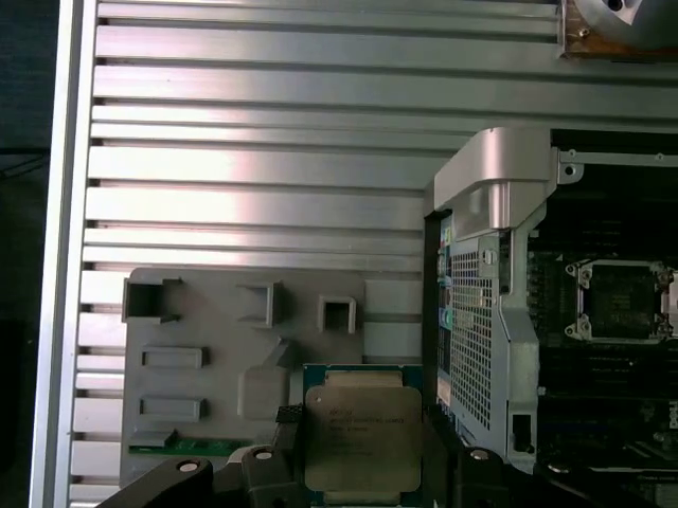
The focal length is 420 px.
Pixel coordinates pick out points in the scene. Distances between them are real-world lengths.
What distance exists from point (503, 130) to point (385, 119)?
18.8 centimetres

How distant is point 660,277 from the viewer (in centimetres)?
37.4

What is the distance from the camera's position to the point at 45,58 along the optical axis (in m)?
1.27

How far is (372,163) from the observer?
402mm

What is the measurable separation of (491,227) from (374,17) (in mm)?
279

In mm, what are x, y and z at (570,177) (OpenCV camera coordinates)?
(131, -45, 233)

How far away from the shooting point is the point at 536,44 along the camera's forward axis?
0.41 metres

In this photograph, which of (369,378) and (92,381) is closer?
(369,378)

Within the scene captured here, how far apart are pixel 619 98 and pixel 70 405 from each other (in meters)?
0.60

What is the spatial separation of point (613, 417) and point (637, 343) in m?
0.07

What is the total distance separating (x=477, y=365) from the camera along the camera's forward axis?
0.28 metres

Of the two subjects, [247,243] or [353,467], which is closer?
[353,467]

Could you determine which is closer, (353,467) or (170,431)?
(353,467)

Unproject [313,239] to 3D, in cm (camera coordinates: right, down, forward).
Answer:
(-2.3, -1.8, 39.8)

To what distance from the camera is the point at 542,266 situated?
37.8 cm

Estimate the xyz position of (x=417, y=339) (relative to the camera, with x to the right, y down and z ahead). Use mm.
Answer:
(76, 76, 395)

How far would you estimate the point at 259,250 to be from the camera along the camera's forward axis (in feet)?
1.31

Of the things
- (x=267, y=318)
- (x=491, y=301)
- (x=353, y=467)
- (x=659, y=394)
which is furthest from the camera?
(x=659, y=394)

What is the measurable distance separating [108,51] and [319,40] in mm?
206

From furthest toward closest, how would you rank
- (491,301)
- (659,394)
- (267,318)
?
1. (659,394)
2. (267,318)
3. (491,301)

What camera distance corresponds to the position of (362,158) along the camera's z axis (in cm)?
40.2

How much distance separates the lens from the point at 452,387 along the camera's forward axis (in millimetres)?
329

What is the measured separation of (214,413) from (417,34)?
41.0 cm
